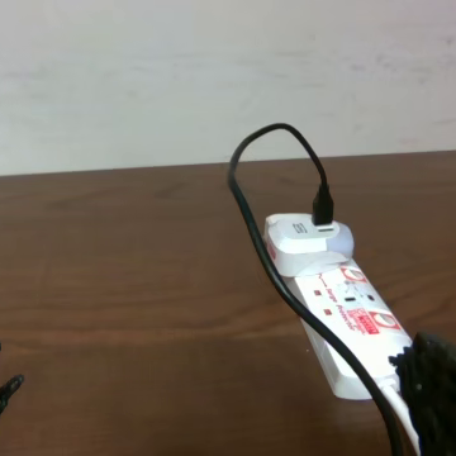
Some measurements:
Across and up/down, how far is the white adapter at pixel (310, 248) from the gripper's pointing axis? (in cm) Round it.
10 right, 9 down
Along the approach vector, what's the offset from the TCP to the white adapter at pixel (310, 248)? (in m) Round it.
0.23
